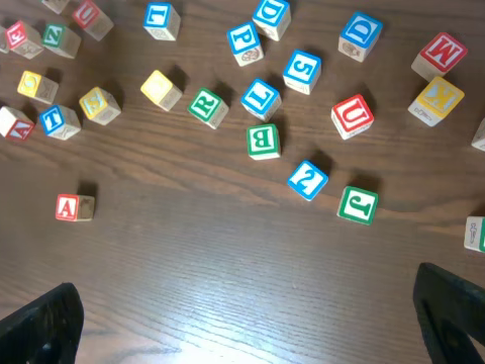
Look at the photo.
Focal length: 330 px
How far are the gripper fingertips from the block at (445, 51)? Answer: 32.0 cm
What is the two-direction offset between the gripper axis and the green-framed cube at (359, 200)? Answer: Right: 11.3 cm, then down: 7.3 cm
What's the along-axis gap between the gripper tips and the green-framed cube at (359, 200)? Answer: 19.9 cm
